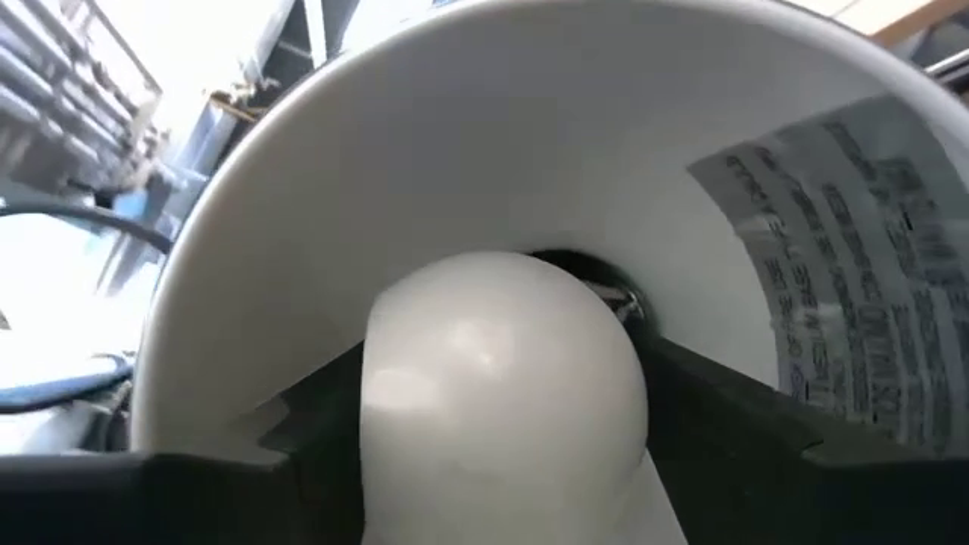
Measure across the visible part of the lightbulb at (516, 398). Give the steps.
True span ≈ 4.9 cm
Edge pixels: (362, 398), (645, 398)
Span in pixels = 645 − 362 = 283 px
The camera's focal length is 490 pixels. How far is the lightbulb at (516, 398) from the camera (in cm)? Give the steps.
Depth = focal length × true span / span in pixels = 490 × 4.9 / 283 = 8.5 cm
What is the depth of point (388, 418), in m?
0.077
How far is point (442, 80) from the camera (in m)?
0.098
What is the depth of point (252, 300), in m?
0.103
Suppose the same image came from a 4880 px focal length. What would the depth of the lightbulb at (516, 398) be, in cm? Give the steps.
Depth = focal length × true span / span in pixels = 4880 × 4.9 / 283 = 84.5 cm
